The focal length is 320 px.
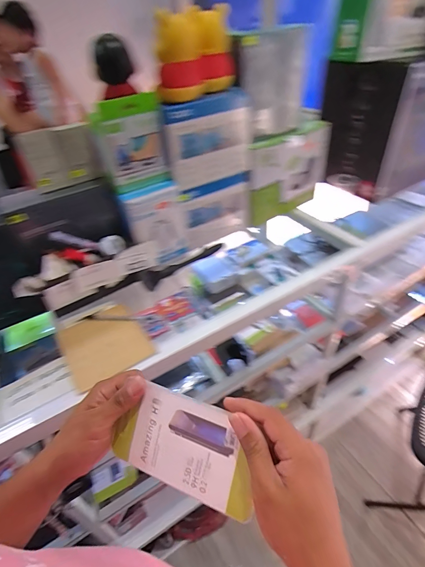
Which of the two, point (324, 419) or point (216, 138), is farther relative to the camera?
point (324, 419)

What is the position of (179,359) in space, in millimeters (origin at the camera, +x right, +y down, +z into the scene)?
(-59, 134, 560)

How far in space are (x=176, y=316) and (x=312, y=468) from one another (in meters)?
0.710

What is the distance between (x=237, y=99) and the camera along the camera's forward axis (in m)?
0.645

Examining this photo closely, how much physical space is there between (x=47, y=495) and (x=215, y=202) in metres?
0.596

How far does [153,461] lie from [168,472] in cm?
1.9

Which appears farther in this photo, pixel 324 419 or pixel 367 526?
pixel 324 419

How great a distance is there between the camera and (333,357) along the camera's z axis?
3.544 ft

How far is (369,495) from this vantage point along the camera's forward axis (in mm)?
1245

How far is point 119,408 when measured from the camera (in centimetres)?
33.2

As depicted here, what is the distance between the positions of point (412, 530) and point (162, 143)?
1.549 m

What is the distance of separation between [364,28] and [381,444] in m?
1.582

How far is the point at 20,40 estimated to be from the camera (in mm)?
1029

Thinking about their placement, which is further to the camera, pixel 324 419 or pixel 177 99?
pixel 324 419

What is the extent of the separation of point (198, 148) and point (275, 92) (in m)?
0.710

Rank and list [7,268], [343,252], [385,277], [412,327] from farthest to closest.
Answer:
[412,327], [385,277], [343,252], [7,268]

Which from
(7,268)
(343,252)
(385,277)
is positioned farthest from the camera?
(385,277)

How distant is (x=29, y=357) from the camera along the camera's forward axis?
0.729 m

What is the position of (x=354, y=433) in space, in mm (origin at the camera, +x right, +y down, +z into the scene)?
(673, 711, 1513)

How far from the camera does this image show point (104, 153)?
559 mm

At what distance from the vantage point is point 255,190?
0.758 m

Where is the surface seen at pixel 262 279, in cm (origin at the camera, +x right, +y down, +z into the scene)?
(15.3, -1.4, 98.2)

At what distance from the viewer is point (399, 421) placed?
1458 millimetres
